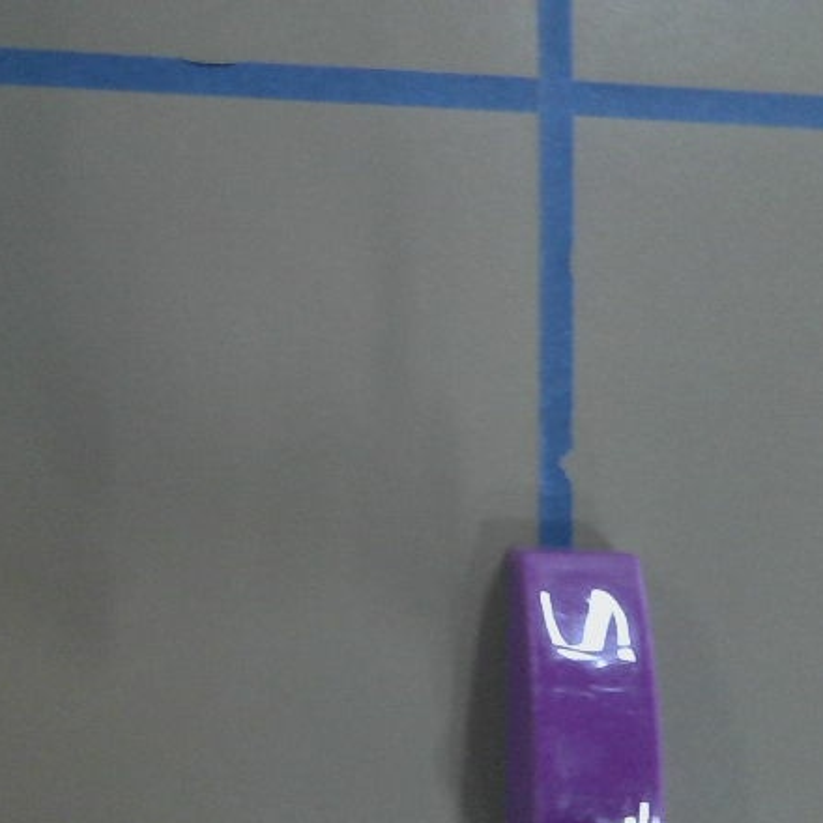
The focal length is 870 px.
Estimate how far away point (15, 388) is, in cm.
23.3
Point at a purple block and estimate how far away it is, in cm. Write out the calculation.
Location: (586, 777)
Opposite edges: (511, 723), (657, 723)
Apparent span = 657 − 511 = 146 px
Real span ≈ 3.6 cm
Distance from the camera = focal length × real span / apparent span = 870 × 3.6 / 146 = 21.5 cm
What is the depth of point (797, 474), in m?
0.251
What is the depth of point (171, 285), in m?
0.237
